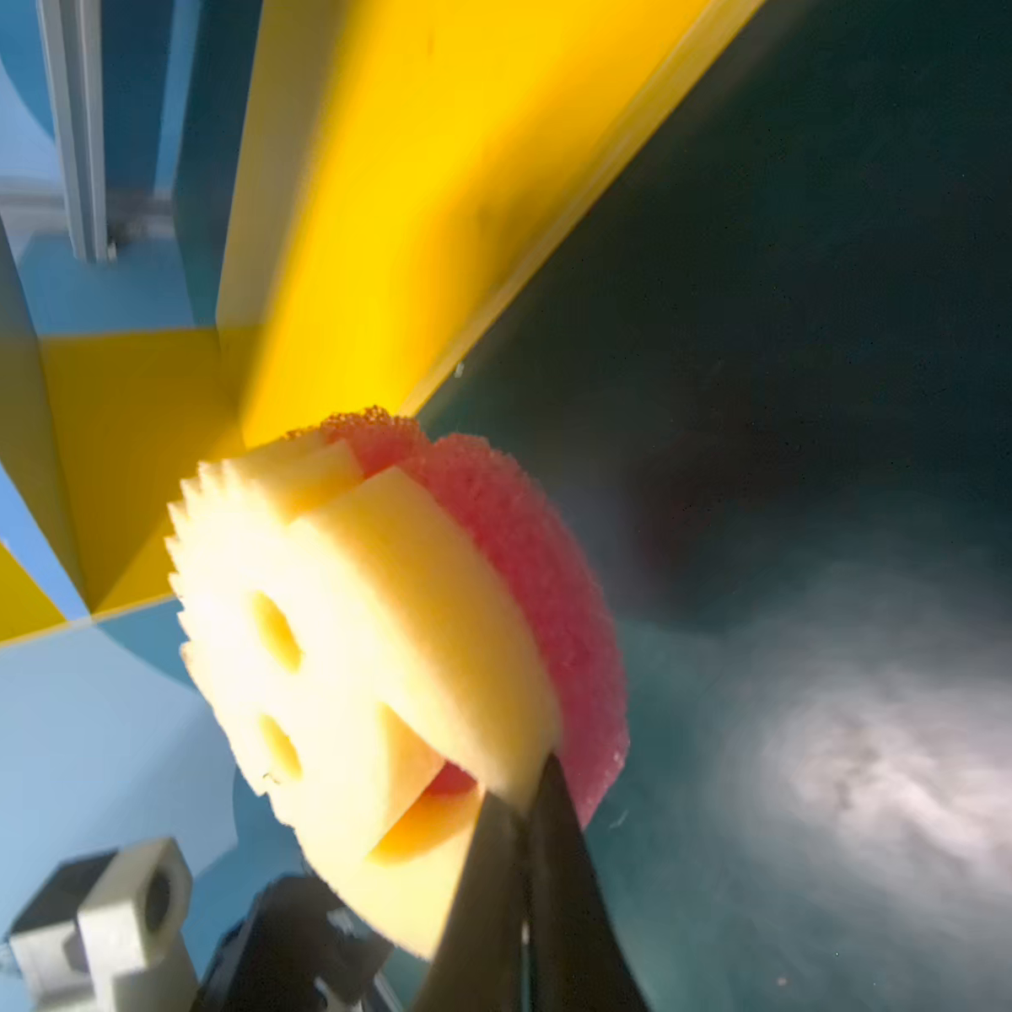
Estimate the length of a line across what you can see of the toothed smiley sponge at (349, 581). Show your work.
Physical span ≈ 6.7 cm
Endpoints: (249, 453), (525, 806)
Span in the image = √((525 - 249)² + (806 - 453)²) = 448 px
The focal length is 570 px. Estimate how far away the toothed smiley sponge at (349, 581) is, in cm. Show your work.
Depth = focal length × physical span / span in the image = 570 × 6.7 / 448 = 8.5 cm
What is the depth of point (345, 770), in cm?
9.4
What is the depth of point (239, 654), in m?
0.109
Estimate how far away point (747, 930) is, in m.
0.146
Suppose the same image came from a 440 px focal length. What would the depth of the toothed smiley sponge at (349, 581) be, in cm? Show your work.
Depth = focal length × physical span / span in the image = 440 × 6.7 / 448 = 6.6 cm
